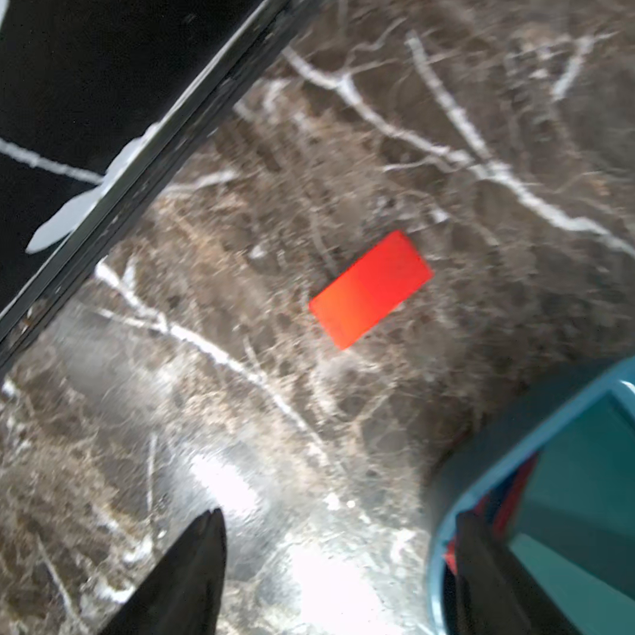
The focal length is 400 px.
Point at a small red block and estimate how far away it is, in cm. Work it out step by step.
Position in the image: (369, 288)
Endpoints: (323, 328), (417, 250)
Apparent size = √((417 - 323)² + (328 - 250)²) = 122 px
True size ≈ 5.9 cm
Depth = focal length × true size / apparent size = 400 × 5.9 / 122 = 19.3 cm
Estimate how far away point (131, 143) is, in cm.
27.4
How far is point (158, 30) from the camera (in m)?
0.232
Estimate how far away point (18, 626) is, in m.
0.231
